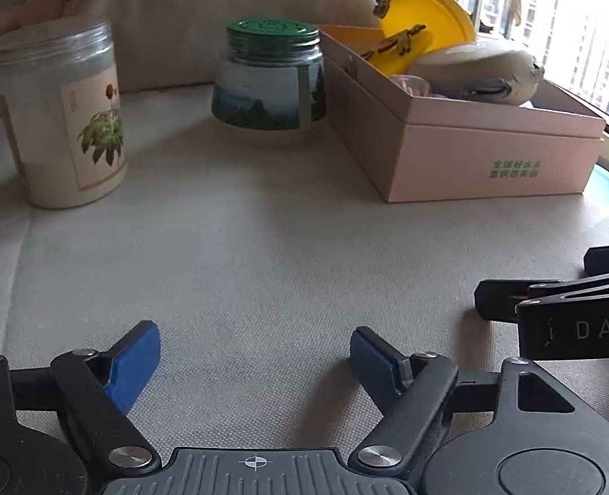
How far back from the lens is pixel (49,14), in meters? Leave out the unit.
0.330

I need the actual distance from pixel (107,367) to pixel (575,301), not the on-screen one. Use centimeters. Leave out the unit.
14.5

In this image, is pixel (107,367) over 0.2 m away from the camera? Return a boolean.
False

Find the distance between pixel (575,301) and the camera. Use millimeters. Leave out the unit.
122

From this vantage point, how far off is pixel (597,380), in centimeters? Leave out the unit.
16.2

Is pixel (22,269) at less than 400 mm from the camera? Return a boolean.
True

